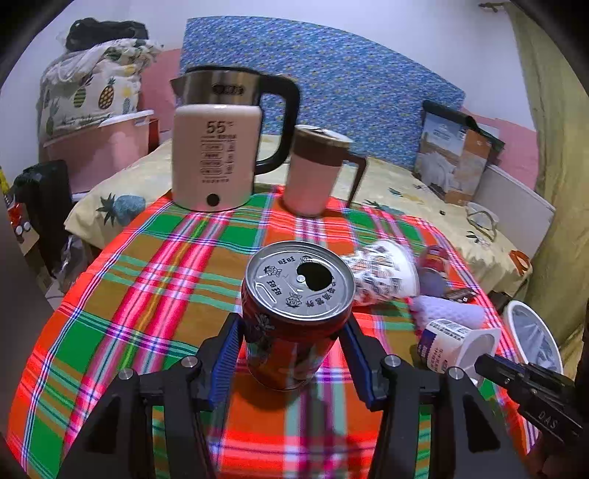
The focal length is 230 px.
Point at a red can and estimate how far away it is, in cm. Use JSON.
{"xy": [297, 288], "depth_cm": 9.3}
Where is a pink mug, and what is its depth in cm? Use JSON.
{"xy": [320, 152], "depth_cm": 29.3}
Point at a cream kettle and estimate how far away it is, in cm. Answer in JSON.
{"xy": [219, 117], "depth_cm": 24.0}
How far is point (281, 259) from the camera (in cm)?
10.2
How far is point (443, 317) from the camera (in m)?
0.20
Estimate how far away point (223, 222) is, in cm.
30.0
